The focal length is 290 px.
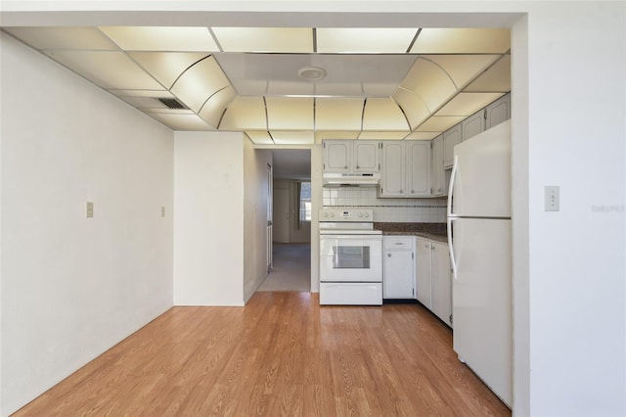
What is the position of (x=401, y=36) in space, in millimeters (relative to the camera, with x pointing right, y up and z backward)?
(605, 1174, -1991)

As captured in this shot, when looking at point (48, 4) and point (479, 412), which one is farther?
point (479, 412)

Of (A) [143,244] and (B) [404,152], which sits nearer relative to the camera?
(A) [143,244]

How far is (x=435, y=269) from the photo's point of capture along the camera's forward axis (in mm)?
3291

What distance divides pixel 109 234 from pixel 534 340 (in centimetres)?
316

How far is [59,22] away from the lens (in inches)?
60.5

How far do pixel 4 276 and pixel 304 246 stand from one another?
8.67 metres

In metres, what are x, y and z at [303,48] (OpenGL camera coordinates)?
(-0.07, 1.17, -2.12)

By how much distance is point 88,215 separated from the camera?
7.71 ft

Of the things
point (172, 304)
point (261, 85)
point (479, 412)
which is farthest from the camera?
point (172, 304)

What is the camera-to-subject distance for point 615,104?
1.49 meters

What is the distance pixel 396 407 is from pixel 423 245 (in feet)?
7.09

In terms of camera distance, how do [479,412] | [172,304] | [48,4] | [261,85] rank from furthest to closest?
[172,304] > [261,85] > [479,412] > [48,4]

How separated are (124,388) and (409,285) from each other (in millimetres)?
3151

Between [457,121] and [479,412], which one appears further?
[457,121]

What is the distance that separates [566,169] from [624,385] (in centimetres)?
113

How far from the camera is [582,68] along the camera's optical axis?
1495 mm

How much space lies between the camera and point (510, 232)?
1720 millimetres

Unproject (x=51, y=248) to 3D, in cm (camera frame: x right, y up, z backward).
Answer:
(-181, -27, -202)

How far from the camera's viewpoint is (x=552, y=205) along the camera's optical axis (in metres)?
1.47

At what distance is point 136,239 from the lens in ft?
9.72

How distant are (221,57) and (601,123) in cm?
252

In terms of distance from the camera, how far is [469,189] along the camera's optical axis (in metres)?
2.12
